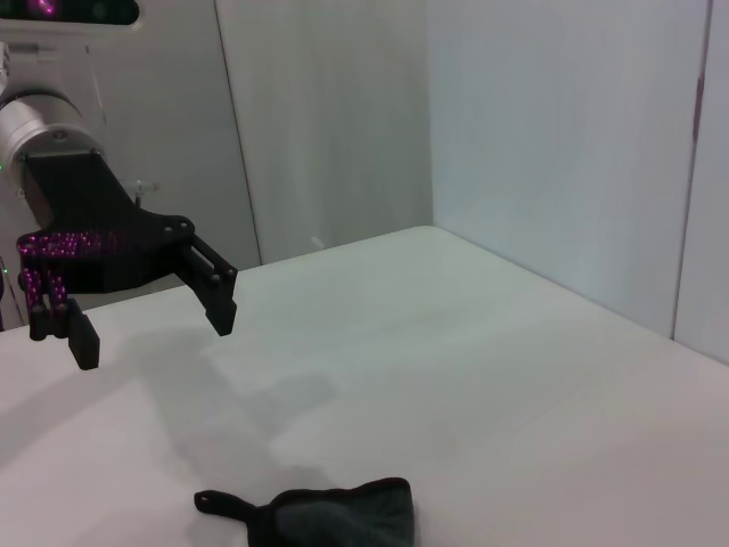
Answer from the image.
Input: At what distance from the camera does the spot at pixel (x=685, y=190) appear?
1. 88 centimeters
2. 55 centimeters
3. 141 centimeters
Output: 2. 55 centimeters
Input: In terms of depth, which comes first from the camera: the spot at pixel (x=345, y=197) or the spot at pixel (x=408, y=141)?
1. the spot at pixel (x=345, y=197)
2. the spot at pixel (x=408, y=141)
Output: 2. the spot at pixel (x=408, y=141)
Input: what depth is the cloth @ (x=332, y=516) at
1. 67 centimeters
2. 109 centimeters
3. 178 centimeters
4. 41 centimeters
Output: 4. 41 centimeters
Input: farther from camera: the spot at pixel (x=170, y=161) or the spot at pixel (x=41, y=491)?
1. the spot at pixel (x=41, y=491)
2. the spot at pixel (x=170, y=161)
Output: 2. the spot at pixel (x=170, y=161)
Input: how far away is the spot at pixel (x=17, y=380) from the camera in this shot
1. 340 centimeters
2. 193 centimeters
3. 63 centimeters
4. 110 centimeters
Output: 3. 63 centimeters
